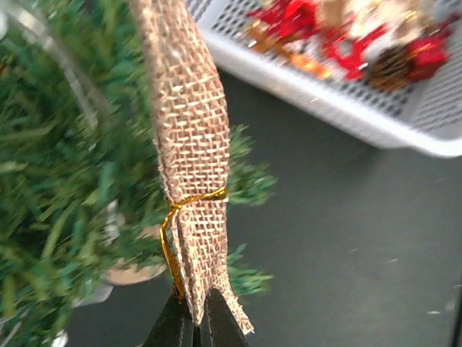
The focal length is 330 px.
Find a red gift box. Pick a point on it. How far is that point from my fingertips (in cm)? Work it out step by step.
Where the fingertips would meet: pixel (199, 304), depth ≈ 9.6 cm
Red gift box: pixel (427, 52), depth ≈ 35.5 cm
Forward = object depth - fingertip depth = 35.5 - 9.6 = 25.9 cm
Right of the fingertips ≈ 24.8 cm
Down from the fingertips ≈ -18.2 cm
Total distance = sqrt(forward^2 + right^2 + down^2) = sqrt(25.9^2 + 24.8^2 + (-18.2)^2) = 40.2 cm
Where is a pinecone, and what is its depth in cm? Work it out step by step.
Pixel: (389, 69)
Edge pixels: (389, 48), (389, 91)
Apparent span = 91 - 48 = 43 px
Real span ≈ 4.6 cm
Distance from the camera = focal length * real span / apparent span = 330 * 4.6 / 43 = 35.3 cm
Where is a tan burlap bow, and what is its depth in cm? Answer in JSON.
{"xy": [187, 91], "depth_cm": 7.0}
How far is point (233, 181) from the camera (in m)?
0.178
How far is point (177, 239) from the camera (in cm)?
7.7
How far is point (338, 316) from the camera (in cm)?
34.7
